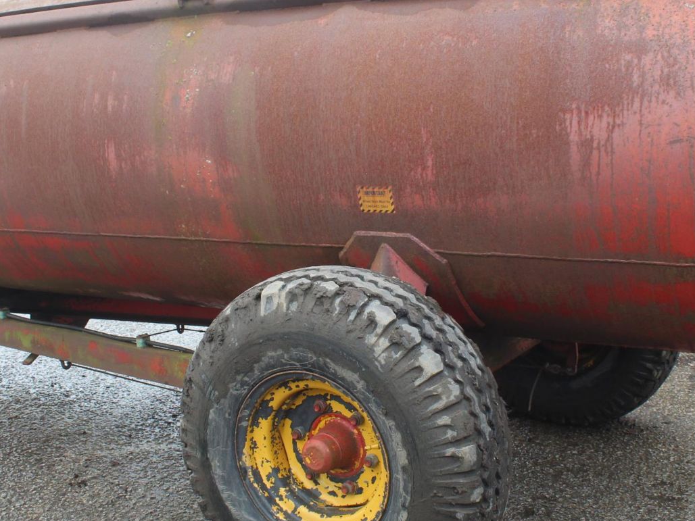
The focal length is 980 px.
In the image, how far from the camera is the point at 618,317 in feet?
8.45

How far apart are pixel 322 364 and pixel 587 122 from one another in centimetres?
87

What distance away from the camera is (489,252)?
8.44 feet

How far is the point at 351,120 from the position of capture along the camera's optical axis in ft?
8.71

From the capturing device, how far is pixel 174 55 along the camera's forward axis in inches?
117

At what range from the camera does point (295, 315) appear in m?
2.42

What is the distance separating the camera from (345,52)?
105 inches

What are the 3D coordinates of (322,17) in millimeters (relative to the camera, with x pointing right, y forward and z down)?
(-70, 2764, -684)

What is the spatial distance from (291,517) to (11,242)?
1579mm

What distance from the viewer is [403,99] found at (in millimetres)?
2584

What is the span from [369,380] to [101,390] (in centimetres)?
242

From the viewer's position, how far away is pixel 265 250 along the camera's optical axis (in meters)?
2.93

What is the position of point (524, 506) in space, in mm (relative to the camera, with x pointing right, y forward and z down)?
(573, 3176, 795)

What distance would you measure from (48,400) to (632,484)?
2.50m

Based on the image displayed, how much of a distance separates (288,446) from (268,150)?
827mm

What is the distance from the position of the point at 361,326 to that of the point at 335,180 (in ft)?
1.74

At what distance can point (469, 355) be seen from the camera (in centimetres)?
235

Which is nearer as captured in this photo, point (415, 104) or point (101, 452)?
point (415, 104)

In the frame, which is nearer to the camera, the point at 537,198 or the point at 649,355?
the point at 537,198

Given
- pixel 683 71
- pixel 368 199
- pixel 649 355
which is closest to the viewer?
pixel 683 71

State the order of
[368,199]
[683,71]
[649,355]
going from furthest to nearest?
1. [649,355]
2. [368,199]
3. [683,71]

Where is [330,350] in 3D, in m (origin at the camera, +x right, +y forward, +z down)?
(-0.04, 2.36, 0.22)
